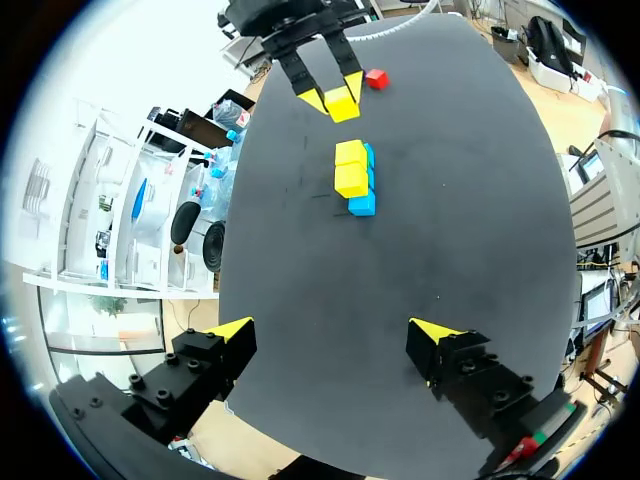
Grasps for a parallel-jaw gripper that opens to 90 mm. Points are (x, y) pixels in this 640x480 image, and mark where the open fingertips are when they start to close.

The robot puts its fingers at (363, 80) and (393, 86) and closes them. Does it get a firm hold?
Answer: Yes

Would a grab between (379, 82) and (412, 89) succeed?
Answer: No

